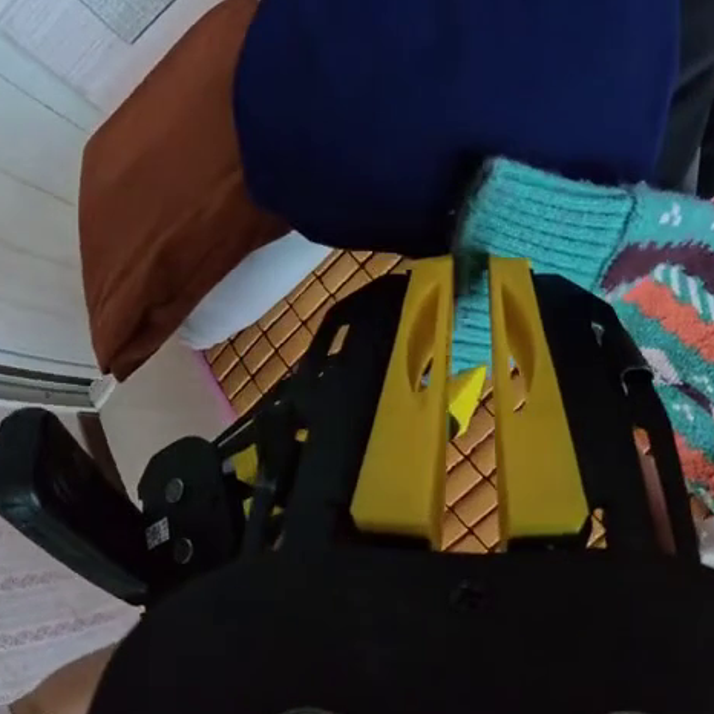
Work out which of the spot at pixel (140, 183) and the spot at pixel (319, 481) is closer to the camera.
It's the spot at pixel (319, 481).

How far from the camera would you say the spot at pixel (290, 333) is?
Around 34 centimeters.

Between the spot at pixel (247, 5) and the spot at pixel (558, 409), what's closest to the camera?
It looks like the spot at pixel (558, 409) is nearer.

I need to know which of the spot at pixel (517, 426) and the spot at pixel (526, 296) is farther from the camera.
That would be the spot at pixel (526, 296).

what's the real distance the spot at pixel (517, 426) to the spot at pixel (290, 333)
Roughly 29 centimeters in a straight line.

